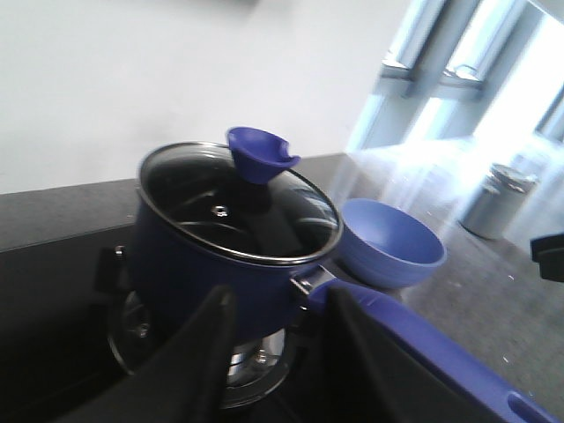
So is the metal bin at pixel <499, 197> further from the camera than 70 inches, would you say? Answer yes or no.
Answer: no
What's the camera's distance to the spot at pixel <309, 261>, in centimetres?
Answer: 29.4
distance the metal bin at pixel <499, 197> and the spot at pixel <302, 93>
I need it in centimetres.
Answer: 39.7
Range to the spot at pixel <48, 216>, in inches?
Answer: 18.7
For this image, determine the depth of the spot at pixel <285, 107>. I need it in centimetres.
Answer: 74.8
